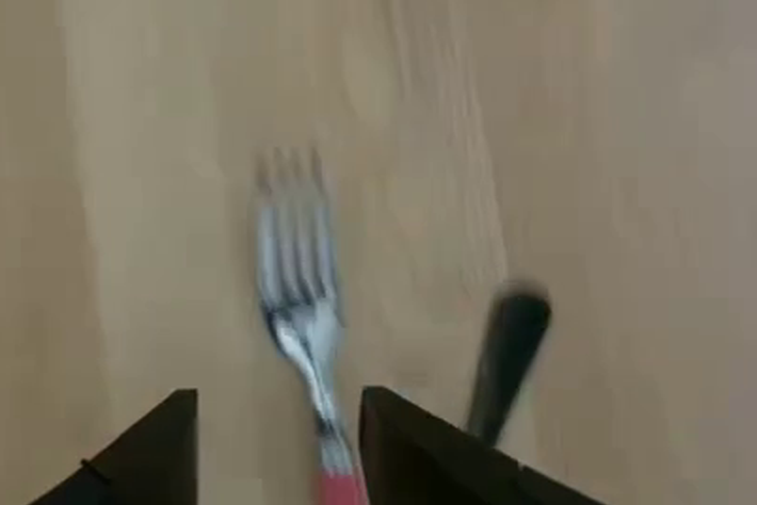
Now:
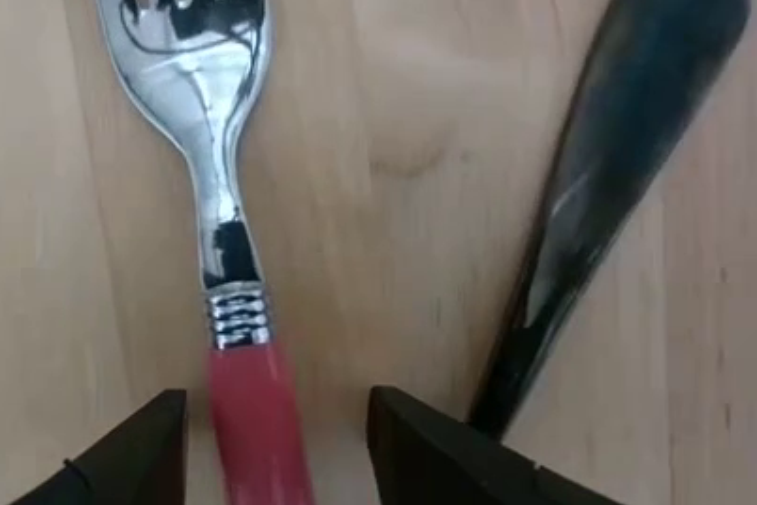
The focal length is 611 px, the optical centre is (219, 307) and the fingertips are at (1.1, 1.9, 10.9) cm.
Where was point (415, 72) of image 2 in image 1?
[412, 340]
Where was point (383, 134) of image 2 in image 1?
[399, 369]
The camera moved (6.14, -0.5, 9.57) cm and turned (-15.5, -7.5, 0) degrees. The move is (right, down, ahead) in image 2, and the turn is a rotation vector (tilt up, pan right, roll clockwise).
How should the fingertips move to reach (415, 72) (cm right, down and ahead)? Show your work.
Same point in image 1: (412, 340)
Lens distortion: small
Without the rotation = (412, 340) rotated by (15.5, 7.5, 0) degrees = (510, 170)
Parallax in y = 170 - 72 = 98 px
Pixels from centre = 170 - 307 = -137 px
Depth = (focal length * move down - pixels from centre * move ahead) / parallax = (611 * (-0.5) - (-137) * 9.57) / 98 = (-305.5 - (-1311.09)) / 98 = 1005.59 / 98 = 10.3 cm
Right of the camera = (x - centre x) * depth / focal length = (415 - 219) * 10.3 / 611 = 3.3 cm
Down from the camera = (y - centre y) * depth / focal length = (72 - 307) * 10.3 / 611 = -4.0 cm
Offset = (right, down, depth) - fingertips = (3.3, -4.0, 10.3) - (1.1, 1.9, 10.9) = (2.2, -5.9, -0.6) cm
Would the fingertips close on that exact spot? no
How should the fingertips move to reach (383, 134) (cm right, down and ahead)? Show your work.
Same point in image 1: (399, 369)
Lens distortion: small
Without the rotation = (399, 369) rotated by (15.5, 7.5, 0) degrees = (493, 201)
Parallax in x = 493 - 383 = 110 px
Pixels from centre = 493 - 219 = 274 px
Depth = (focal length * move right - pixels from centre * move ahead) / parallax = (611 * 6.14 - 274 * 9.57) / 110 = (3751.54 - 2622.18) / 110 = 1129.36 / 110 = 10.3 cm
Right of the camera = (x - centre x) * depth / focal length = (383 - 219) * 10.3 / 611 = 2.8 cm
Down from the camera = (y - centre y) * depth / focal length = (134 - 307) * 10.3 / 611 = -2.9 cm
Offset = (right, down, depth) - fingertips = (2.8, -2.9, 10.3) - (1.1, 1.9, 10.9) = (1.7, -4.8, -0.6) cm
Would the fingertips close on that exact spot? no
